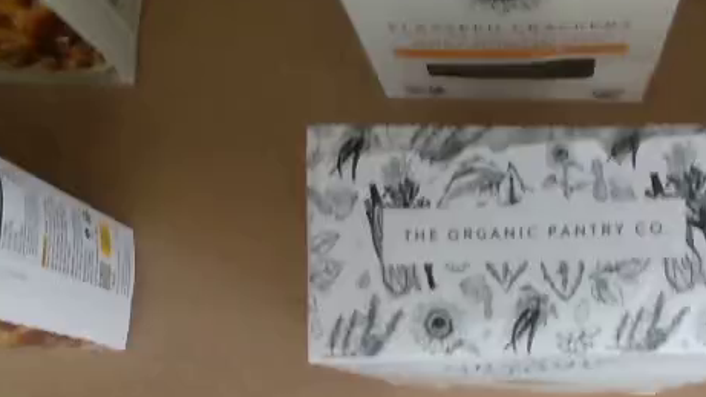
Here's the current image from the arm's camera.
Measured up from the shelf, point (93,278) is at 4.6 cm.
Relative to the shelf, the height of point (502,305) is 18.5 cm.
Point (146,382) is 0.0 cm above the shelf.
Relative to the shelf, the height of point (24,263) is 10.2 cm.
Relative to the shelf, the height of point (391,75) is 3.5 cm.
